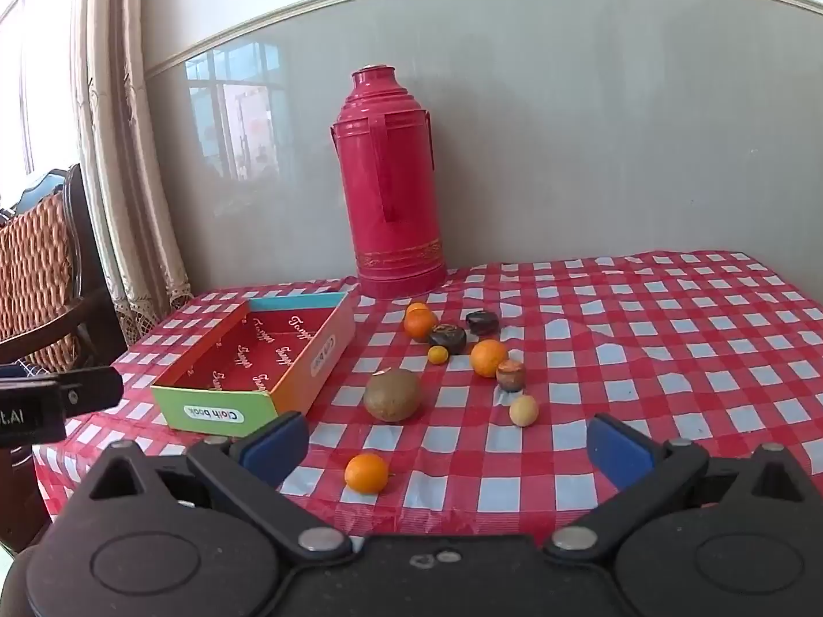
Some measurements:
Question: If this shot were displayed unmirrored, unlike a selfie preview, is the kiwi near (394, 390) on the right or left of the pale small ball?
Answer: left

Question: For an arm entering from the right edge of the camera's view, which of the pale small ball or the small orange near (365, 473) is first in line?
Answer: the pale small ball

